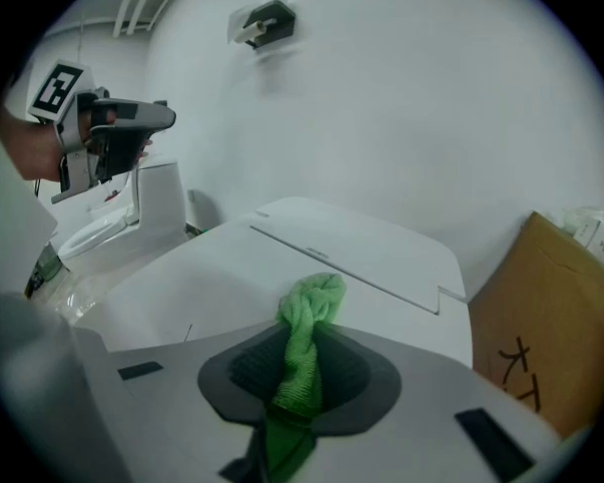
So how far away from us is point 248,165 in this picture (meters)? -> approximately 0.590m
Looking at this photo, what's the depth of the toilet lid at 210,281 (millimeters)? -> approximately 167mm
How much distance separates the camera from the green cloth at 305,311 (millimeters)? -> approximately 104mm
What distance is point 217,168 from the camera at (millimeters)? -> approximately 699mm
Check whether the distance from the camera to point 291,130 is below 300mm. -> no
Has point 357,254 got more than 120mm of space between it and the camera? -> yes
